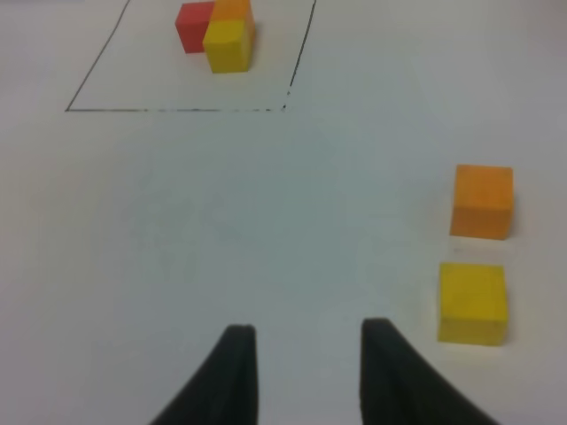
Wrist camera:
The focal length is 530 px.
(1) Depth-wise, which is further back, the loose orange cube at (x=482, y=202) or the point at (x=395, y=191)?
Solution: The farther one is the point at (x=395, y=191).
(2) Depth-wise, which is further back, the point at (x=207, y=390) or the point at (x=128, y=274)?
Solution: The farther one is the point at (x=128, y=274).
(3) Camera-to-point at (x=241, y=186) range?
Solution: Depth: 19.2 inches.
(4) What's the range from the camera to the point at (x=77, y=176)?
Solution: Somewhere near 21.0 inches.
(5) Can you tell how far the point at (x=441, y=79) is from the camera?
Solution: Roughly 21.0 inches.
(6) What's the z-distance of the point at (x=19, y=191) from the camera?
Solution: The depth is 21.0 inches.
